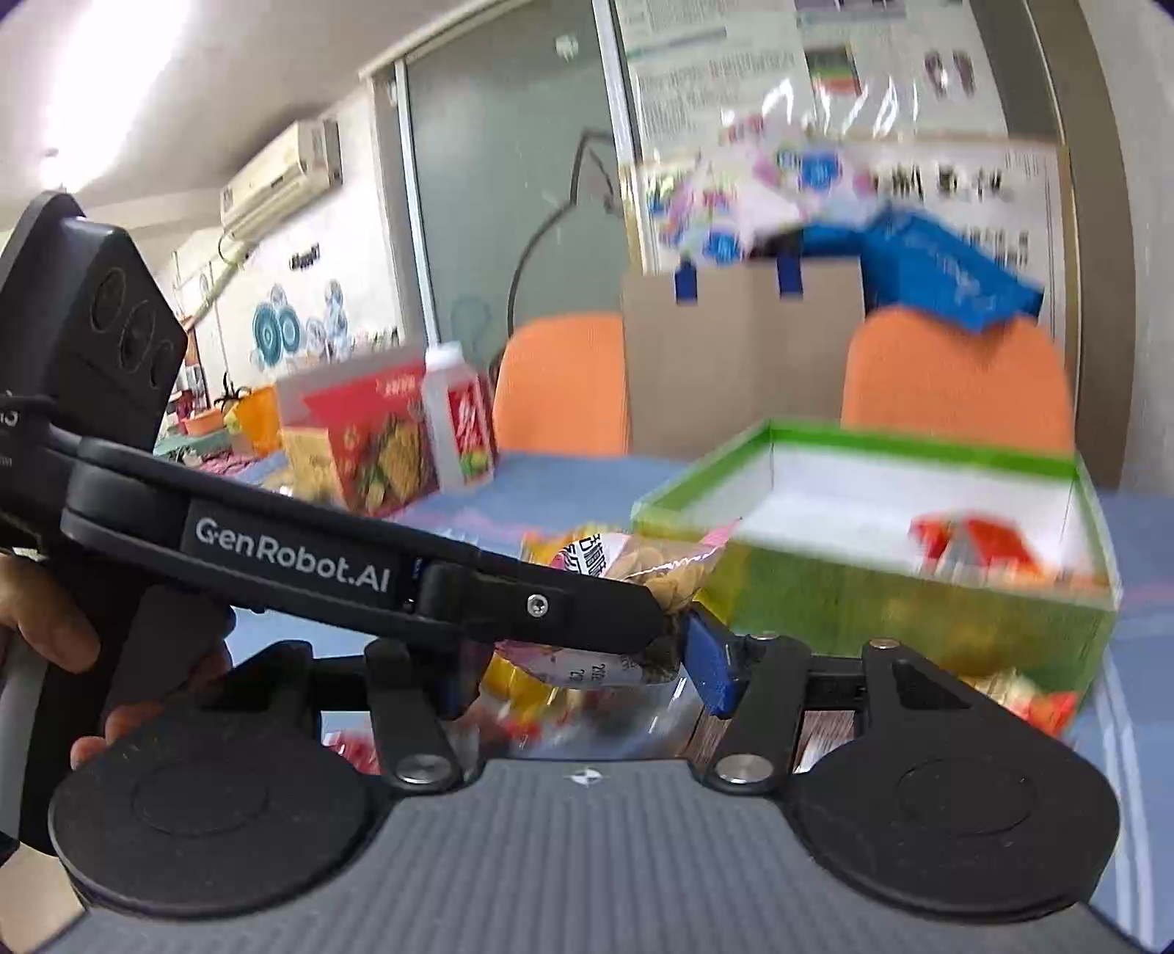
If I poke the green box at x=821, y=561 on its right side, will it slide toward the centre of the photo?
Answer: yes
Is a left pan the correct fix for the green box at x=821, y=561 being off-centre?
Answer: no
